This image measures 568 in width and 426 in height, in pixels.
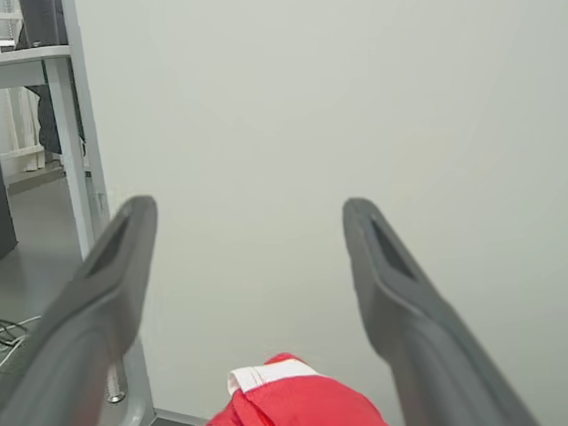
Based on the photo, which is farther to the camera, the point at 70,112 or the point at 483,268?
the point at 70,112

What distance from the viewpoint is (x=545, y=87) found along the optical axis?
1.924ft

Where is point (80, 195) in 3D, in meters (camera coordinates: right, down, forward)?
(-0.427, -0.037, 1.004)

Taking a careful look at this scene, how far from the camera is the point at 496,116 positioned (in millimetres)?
616

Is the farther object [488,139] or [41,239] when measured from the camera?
[41,239]

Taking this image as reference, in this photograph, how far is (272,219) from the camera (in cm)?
77.9

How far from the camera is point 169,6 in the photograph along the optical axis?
0.720 metres

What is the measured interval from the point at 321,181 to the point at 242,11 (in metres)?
0.273

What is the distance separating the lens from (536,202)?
0.632 m

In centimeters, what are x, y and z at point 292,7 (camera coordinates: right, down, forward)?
(1.3, -28.4, 65.7)

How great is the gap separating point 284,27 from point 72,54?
15.07 inches

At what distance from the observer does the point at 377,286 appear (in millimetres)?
84

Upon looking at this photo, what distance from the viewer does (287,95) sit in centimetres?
70.2

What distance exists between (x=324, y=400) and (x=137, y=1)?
2.174 ft

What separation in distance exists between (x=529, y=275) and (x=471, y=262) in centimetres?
7.4

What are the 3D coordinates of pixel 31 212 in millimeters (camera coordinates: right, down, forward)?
(-1256, -2, 2372)

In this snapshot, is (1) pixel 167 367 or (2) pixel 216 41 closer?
(2) pixel 216 41

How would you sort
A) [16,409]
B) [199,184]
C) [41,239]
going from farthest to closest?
[41,239]
[199,184]
[16,409]

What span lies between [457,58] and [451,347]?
2.001 feet

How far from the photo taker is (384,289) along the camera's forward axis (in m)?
0.082

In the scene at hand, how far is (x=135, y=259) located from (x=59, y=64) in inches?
36.69

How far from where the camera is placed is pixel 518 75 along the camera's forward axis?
0.592m

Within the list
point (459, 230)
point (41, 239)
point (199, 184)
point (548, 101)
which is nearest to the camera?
point (548, 101)
